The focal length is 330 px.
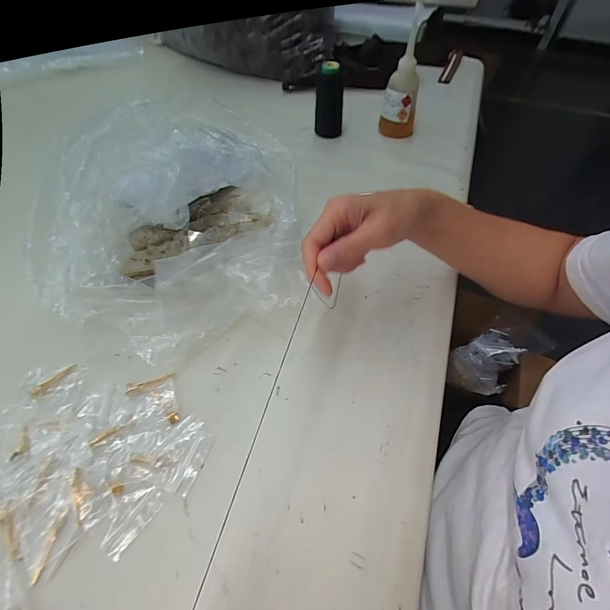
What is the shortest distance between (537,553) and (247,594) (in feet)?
0.633

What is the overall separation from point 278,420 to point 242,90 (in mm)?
819

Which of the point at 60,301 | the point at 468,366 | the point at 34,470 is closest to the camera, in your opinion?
the point at 34,470

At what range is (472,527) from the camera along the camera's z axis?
0.961 feet

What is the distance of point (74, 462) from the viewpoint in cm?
27.3

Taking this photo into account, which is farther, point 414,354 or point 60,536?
point 414,354

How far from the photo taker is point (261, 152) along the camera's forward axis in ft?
1.446

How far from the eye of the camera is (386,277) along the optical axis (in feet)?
1.346

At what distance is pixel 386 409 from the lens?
1.009ft

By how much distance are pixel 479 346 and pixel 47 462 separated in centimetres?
103.7

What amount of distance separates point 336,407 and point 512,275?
0.239 metres

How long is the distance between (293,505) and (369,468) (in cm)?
6.8

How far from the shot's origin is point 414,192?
0.998 feet

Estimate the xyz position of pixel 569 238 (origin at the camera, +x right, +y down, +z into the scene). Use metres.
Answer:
(0.288, -0.073, 0.361)

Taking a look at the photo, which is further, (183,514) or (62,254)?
(62,254)

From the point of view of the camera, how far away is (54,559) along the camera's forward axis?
23.6 cm

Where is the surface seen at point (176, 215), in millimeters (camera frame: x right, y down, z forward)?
(-160, -111, 418)

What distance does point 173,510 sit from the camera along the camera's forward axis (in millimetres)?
260

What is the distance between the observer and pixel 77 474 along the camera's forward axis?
266mm

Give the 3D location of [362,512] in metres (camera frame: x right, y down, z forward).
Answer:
(0.045, 0.161, 0.257)

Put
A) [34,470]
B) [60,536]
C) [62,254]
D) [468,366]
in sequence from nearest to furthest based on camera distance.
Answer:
1. [60,536]
2. [34,470]
3. [62,254]
4. [468,366]

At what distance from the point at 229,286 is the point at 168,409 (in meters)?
0.130

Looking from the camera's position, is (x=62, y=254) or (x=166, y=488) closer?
(x=166, y=488)
